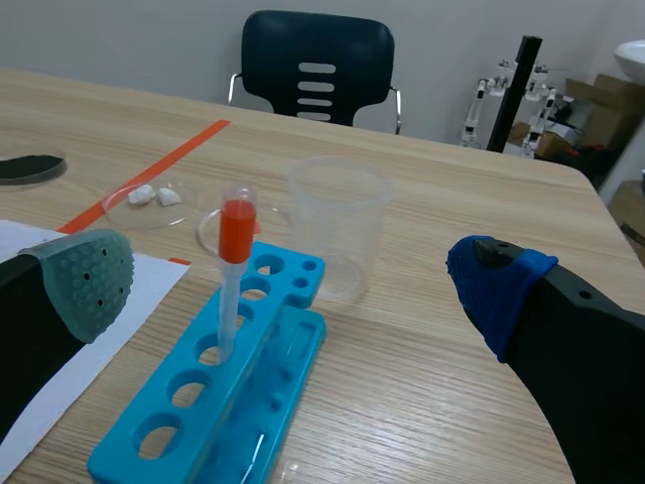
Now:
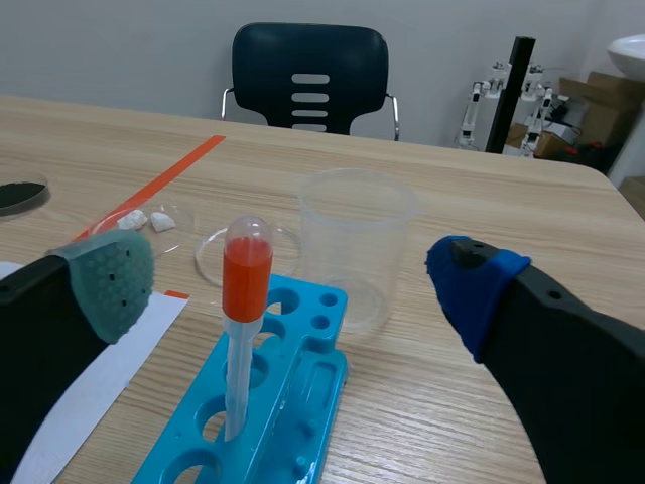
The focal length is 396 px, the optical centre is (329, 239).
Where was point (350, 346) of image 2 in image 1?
[329, 312]
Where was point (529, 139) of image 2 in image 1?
[531, 138]
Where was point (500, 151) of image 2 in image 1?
[500, 149]
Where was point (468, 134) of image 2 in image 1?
[470, 130]
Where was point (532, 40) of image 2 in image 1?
[539, 40]
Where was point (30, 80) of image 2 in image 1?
[44, 56]
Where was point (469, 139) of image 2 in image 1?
[471, 135]
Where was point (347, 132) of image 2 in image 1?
[349, 123]
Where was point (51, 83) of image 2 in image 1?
[64, 60]
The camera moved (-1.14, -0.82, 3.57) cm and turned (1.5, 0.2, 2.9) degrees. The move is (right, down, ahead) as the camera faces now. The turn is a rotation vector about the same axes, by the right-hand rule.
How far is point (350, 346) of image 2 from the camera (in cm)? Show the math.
Match in image 1: (329, 312)
Lens distortion: small
Corrected for the turn = (329, 312) rotated by (-1.5, -0.2, -2.9) degrees = (332, 323)
Parallax in y = 323 - 346 = -23 px
Pixels from centre = 323 - 239 = 84 px
Depth = (focal length × move down - pixels from centre × move ahead) / parallax = (396 × (-0.82) - 84 × 3.57) / (-23) = (-324.72 - 299.88) / (-23) = -624.6 / (-23) = 27.2 cm
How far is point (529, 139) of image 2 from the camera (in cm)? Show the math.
Match in image 1: (531, 138)
Lens distortion: small
Corrected for the turn = (531, 138) rotated by (-1.5, -0.2, -2.9) degrees = (523, 139)
Parallax in x = 523 - 529 = -6 px, too small to triangulate
Depth ≈ 176.2 cm
